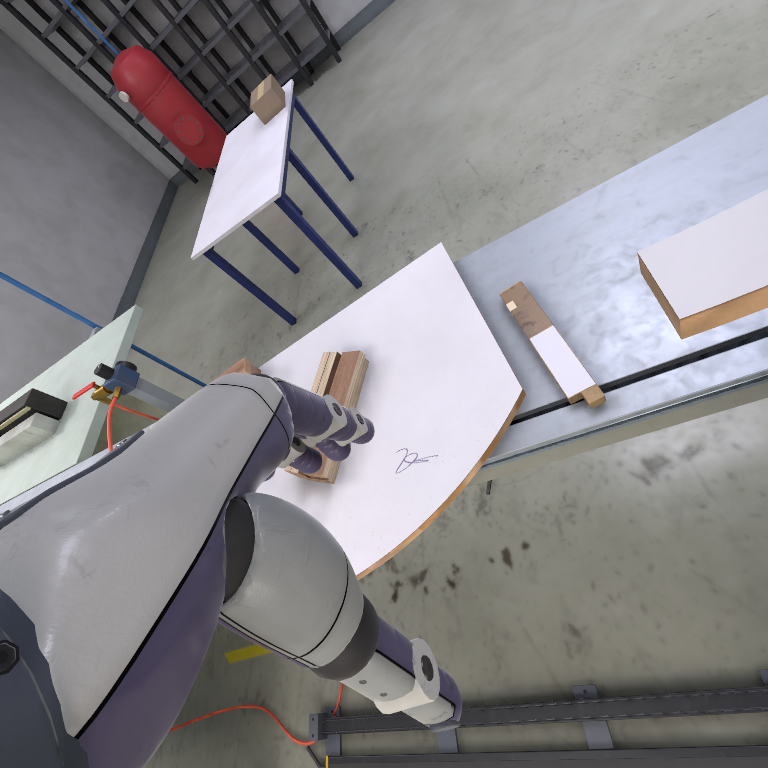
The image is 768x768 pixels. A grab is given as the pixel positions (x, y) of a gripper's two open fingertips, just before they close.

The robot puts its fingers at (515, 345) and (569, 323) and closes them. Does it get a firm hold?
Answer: Yes

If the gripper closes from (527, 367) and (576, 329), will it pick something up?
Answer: Yes

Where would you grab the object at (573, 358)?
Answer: [[528, 353], [566, 331]]

